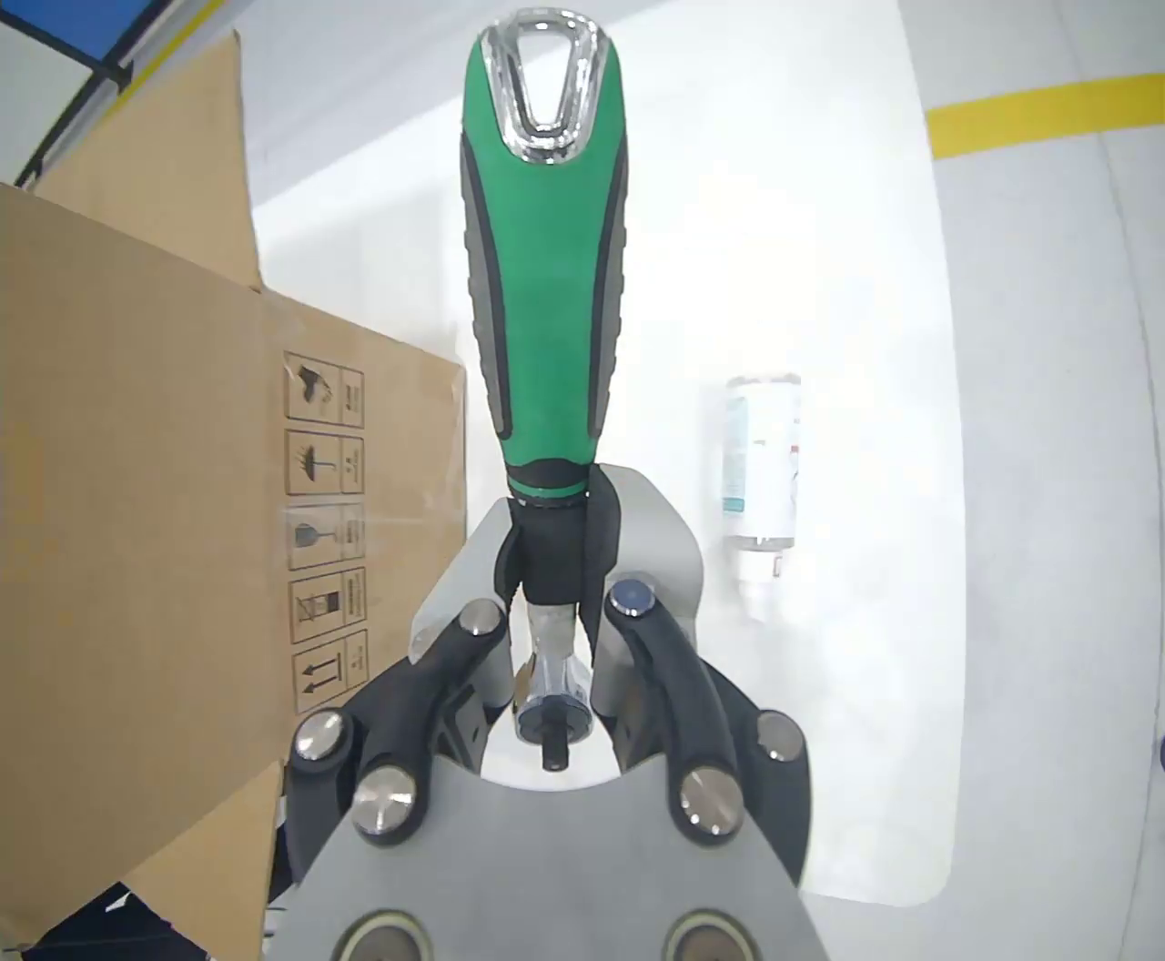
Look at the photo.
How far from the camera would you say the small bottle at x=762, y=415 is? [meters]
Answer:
The camera is 0.228 meters from the small bottle at x=762, y=415.
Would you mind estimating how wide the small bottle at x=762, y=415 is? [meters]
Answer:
Maybe 0.038 meters.
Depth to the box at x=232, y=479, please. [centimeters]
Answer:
It's about 18.5 centimeters away.
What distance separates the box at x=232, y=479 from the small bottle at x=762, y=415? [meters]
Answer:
~0.255 meters
